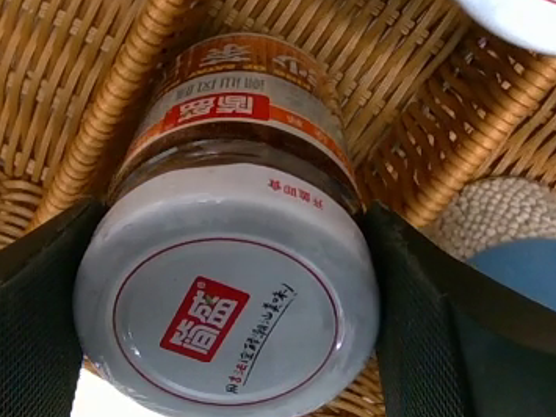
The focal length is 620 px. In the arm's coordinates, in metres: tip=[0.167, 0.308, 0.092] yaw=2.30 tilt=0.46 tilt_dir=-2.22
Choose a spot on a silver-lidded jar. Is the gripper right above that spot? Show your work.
Silver-lidded jar: at (224, 303)
Where the gripper would land: (234, 213)
Error right in the picture ≈ 0.004 m
Error up in the picture ≈ 0.004 m
Picture right, in the arm's axes = (cos(yaw), sin(yaw)) = (cos(2.30), sin(2.30)) = (-0.666, 0.746)
Picture up, in the arm's axes = (-sin(yaw), cos(yaw)) = (-0.746, -0.666)
Move = error right × picture right + error up × picture up = 0.004 × (-0.666, 0.746) + 0.004 × (-0.746, -0.666) = (-0.006, 0.000) m
New position = tip + move = (0.167, 0.308) + (-0.006, 0.000) = (0.161, 0.308) m
Length of the move = √((-0.006)² + 0.000²) = 0.006 m
Lined up (within 0.02 m)? 0.006 < 0.02, so yes
